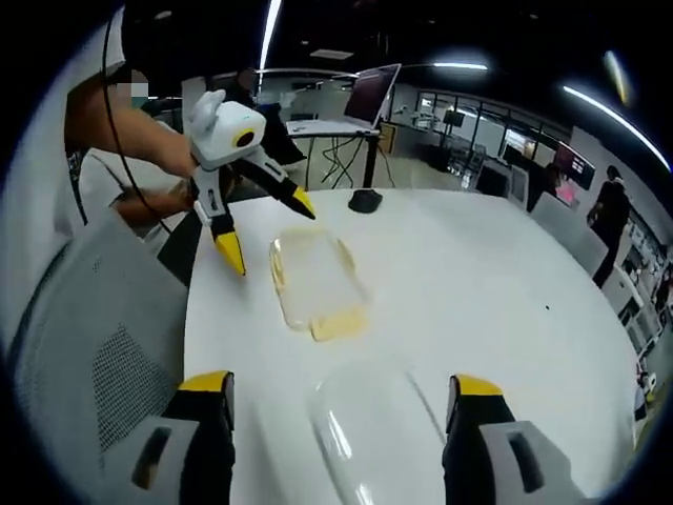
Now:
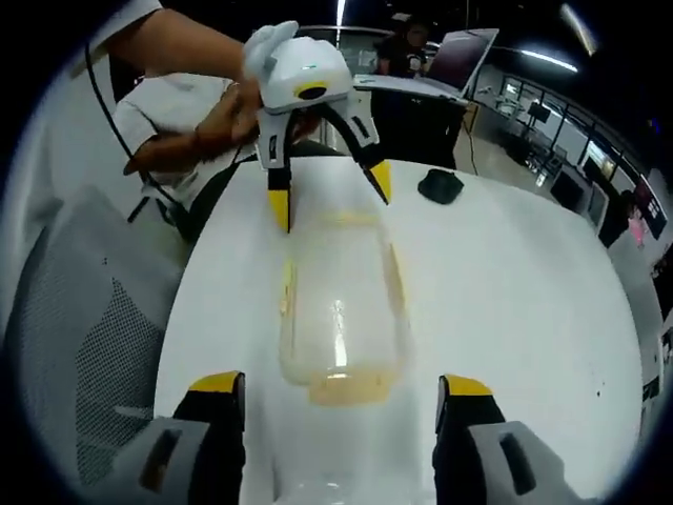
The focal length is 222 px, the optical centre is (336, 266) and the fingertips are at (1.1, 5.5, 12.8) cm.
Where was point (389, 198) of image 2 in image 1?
[315, 215]
